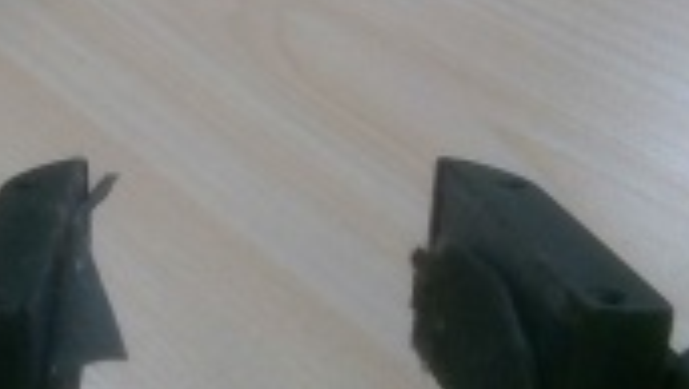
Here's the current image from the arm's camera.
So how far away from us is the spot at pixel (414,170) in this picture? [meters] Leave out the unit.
0.207

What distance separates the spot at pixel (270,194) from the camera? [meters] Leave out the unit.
0.197

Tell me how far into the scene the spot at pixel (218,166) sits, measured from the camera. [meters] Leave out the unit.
0.200

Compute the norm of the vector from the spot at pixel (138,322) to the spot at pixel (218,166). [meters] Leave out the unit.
0.047

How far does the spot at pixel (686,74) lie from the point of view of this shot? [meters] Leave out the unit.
0.245

